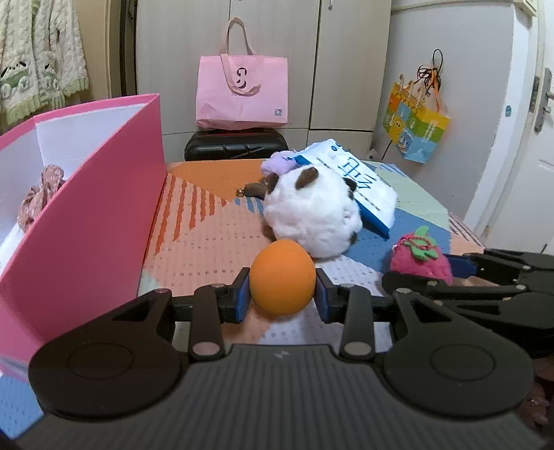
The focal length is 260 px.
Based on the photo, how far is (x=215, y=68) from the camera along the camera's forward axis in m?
0.772

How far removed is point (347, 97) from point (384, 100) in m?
0.191

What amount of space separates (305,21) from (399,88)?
44.6cm

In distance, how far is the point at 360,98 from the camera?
3.436 feet

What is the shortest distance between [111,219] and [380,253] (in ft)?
0.722

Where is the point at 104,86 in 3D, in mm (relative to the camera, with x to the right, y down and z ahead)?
(-750, -540, 812)

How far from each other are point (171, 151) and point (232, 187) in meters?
0.795

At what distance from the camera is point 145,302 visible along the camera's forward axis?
8.4cm

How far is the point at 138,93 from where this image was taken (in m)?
0.799

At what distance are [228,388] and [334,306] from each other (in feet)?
0.232

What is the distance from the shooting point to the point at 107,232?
0.123 meters

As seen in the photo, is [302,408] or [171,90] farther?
[171,90]

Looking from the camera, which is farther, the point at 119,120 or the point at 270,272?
the point at 119,120

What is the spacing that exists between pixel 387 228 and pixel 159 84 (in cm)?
93.7

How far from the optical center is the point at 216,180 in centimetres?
31.8

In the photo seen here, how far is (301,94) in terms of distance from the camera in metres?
0.978

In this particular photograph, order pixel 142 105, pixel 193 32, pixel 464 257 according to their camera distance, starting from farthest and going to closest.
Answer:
pixel 193 32 → pixel 142 105 → pixel 464 257

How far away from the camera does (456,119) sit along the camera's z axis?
0.654 m

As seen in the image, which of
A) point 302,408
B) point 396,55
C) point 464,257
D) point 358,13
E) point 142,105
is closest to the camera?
point 302,408

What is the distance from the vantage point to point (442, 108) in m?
0.693

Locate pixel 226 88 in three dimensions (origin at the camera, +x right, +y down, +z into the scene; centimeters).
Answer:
(-18.0, -42.3, 79.0)

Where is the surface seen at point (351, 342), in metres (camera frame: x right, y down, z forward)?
(0.019, 0.035, 0.062)

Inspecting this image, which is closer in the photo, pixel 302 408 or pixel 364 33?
pixel 302 408
